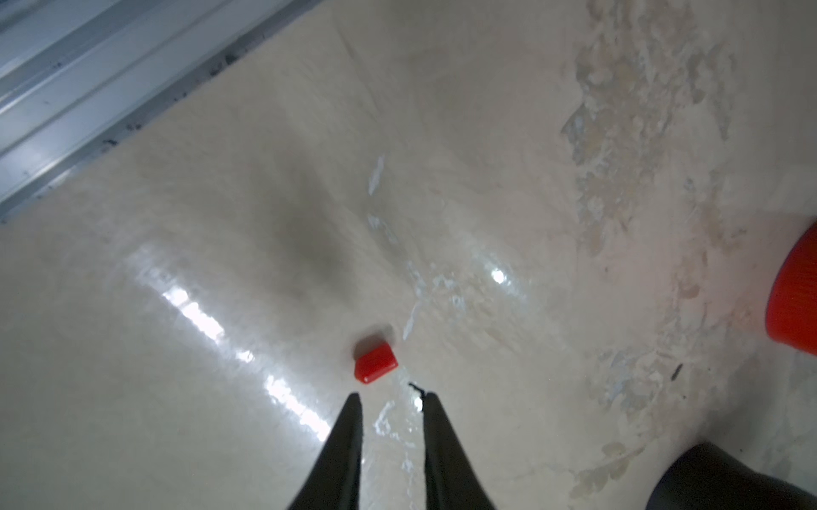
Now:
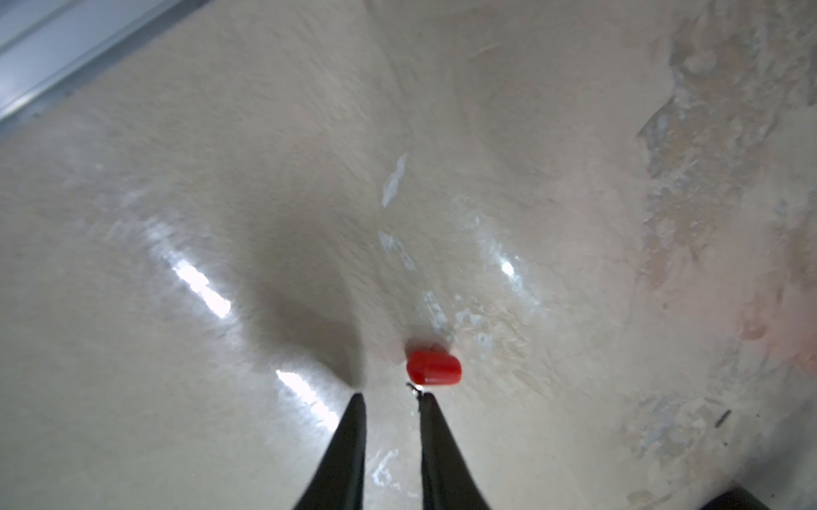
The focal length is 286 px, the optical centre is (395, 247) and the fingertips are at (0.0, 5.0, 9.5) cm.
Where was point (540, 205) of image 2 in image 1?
[490, 190]
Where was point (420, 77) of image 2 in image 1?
[391, 98]
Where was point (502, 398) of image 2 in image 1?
[478, 353]
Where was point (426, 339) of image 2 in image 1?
[410, 302]
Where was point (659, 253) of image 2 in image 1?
[593, 225]
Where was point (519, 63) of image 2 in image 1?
[463, 85]
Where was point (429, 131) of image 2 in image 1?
[400, 137]
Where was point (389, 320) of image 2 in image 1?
[380, 285]
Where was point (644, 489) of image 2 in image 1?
[616, 441]
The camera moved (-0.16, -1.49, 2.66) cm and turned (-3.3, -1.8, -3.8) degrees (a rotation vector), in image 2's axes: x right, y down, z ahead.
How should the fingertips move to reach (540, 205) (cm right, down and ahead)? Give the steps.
Match in image 1: (490, 190)
Lens distortion: small
Corrected for the turn = (490, 190) rotated by (3.3, 1.8, 3.8) degrees = (506, 179)
Disparity in x = 506 - 540 = -34 px
Pixels from centre = 506 - 395 = 111 px
Depth = (focal length · move right - pixels from centre · move ahead) / disparity = (286 · (-0.16) - 111 · 2.66) / (-34) = (-45.76 - 295.26) / (-34) = -341.02 / (-34) = 10.0 cm
Right of the camera = (x - centre x) · depth / focal length = (540 - 395) · 10.0 / 286 = 5.1 cm
Down from the camera = (y - centre y) · depth / focal length = (205 - 247) · 10.0 / 286 = -1.5 cm
From the fingertips = (right, down, depth) - fingertips = (5.1, -1.5, 10.0) - (0.0, 5.0, 9.5) = (5.1, -6.5, 0.5) cm
Is that point where the fingertips would close? no
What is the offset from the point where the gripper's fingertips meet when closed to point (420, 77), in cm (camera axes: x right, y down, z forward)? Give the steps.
Match in image 1: (391, 98)
Lens distortion: small, but non-square pixels can throw off triangulation
Depth by eye ≈ 7.7 cm
Right of the camera ≈ 0.7 cm
Down from the camera ≈ -4.3 cm
From the fingertips = (right, down, depth) - fingertips = (0.7, -4.3, 7.7) - (0.0, 5.0, 9.5) = (0.7, -9.3, -1.8) cm
Is that point where the fingertips would close? no
